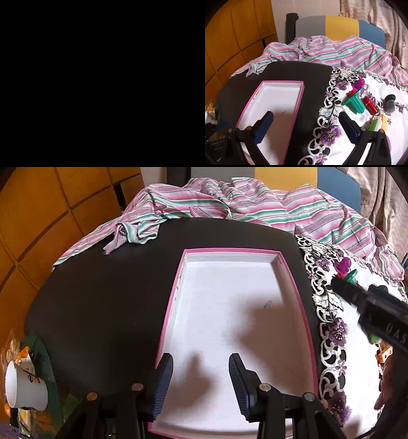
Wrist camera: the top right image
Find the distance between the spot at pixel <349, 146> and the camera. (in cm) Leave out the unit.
12.8

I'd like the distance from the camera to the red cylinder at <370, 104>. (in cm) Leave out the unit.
18.1

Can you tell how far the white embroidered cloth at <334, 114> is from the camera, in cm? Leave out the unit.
19.9

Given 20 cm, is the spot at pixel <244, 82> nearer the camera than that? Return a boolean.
False

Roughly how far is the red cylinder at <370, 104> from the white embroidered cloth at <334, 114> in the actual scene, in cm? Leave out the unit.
12.7

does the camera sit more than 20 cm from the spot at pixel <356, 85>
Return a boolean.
True

